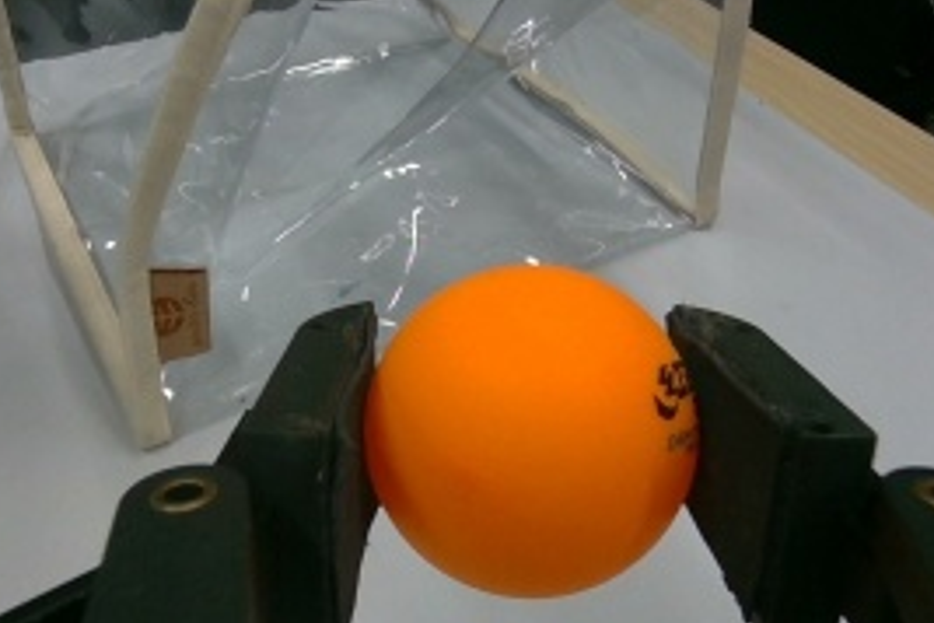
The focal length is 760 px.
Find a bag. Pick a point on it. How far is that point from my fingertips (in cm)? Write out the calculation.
Where the fingertips would meet: at (520, 365), depth ≈ 11.2 cm
Bag: at (344, 106), depth ≈ 39.3 cm
Forward = object depth - fingertip depth = 39.3 - 11.2 = 28.1 cm
Right of the fingertips ≈ -6.9 cm
Down from the fingertips ≈ -11.7 cm
Straight-line distance = √(forward² + right² + down²) = √(28.1² + (-6.9)² + (-11.7)²) = 31.2 cm
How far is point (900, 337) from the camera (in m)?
0.30
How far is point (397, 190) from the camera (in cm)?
34.7
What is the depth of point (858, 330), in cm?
30.0
